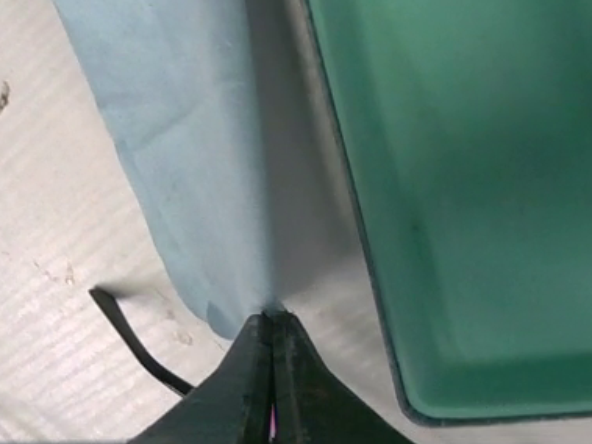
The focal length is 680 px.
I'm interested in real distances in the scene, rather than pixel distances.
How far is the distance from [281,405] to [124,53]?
10.2 centimetres

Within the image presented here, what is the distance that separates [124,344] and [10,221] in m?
0.053

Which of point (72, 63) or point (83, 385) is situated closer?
point (72, 63)

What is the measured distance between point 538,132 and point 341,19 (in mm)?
47

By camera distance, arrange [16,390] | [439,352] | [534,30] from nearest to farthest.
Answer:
[534,30] → [439,352] → [16,390]

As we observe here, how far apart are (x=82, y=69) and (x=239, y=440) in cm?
13.9

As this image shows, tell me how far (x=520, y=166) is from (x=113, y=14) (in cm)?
9.8

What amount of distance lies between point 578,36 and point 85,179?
0.136m

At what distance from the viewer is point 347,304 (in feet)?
0.611

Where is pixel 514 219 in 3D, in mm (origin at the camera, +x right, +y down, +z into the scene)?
(46, -1, 143)

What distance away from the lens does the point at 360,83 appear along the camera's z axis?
146 mm

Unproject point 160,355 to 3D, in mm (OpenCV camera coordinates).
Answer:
(-43, 42, 210)

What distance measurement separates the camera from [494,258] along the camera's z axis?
0.147 meters

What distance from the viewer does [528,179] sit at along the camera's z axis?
141 millimetres

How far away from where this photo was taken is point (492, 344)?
150mm

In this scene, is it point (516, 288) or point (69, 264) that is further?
point (69, 264)

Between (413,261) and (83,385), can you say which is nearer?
(413,261)

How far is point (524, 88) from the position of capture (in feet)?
0.449

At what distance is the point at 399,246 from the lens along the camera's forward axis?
15.4 cm

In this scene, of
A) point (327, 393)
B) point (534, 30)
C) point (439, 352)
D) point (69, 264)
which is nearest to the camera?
point (327, 393)

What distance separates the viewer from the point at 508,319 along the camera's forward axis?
148 millimetres

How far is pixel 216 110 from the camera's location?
0.144 meters

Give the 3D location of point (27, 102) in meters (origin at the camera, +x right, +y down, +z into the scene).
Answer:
(-0.079, -0.035, 0.195)
